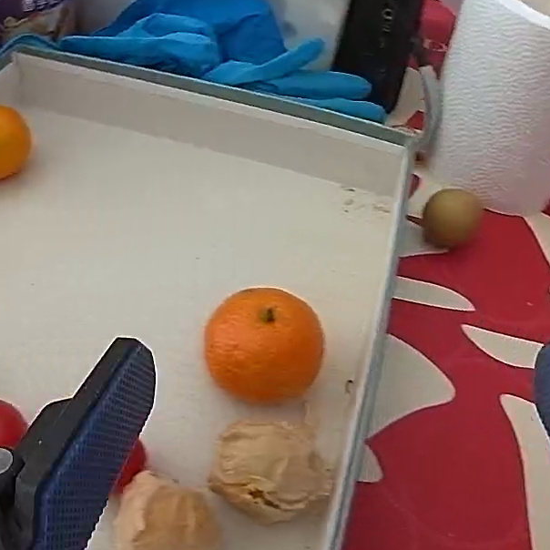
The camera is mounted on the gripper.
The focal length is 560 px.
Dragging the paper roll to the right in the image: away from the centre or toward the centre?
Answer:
away from the centre
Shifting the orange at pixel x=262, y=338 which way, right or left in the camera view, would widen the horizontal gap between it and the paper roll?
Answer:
left
